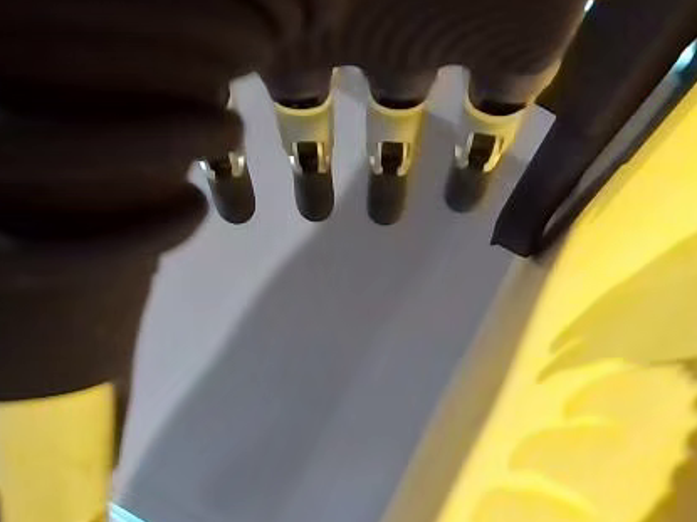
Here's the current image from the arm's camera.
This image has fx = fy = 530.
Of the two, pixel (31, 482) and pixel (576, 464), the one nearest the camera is pixel (31, 482).
